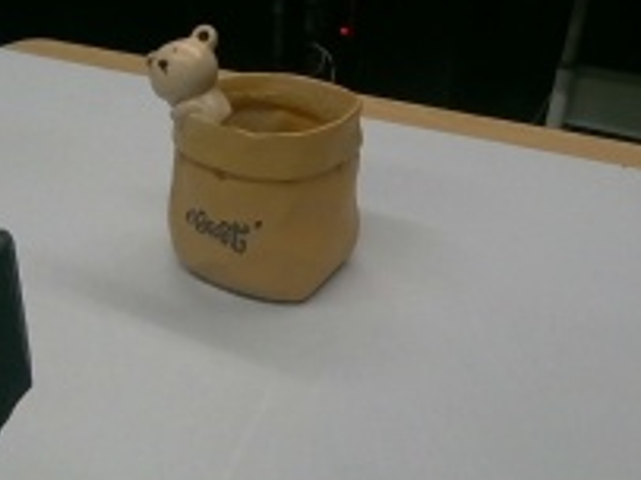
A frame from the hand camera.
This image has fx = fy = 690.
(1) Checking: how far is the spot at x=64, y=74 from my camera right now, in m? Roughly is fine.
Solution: 0.55 meters.
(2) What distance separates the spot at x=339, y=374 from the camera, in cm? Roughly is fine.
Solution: 25 centimeters.
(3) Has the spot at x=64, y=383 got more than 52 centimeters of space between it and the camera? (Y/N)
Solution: N.
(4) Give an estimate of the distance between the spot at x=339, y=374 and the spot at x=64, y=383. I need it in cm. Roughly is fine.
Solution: 10 centimeters.
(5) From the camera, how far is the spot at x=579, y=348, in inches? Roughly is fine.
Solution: 11 inches.
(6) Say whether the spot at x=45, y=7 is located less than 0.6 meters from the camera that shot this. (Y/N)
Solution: N.
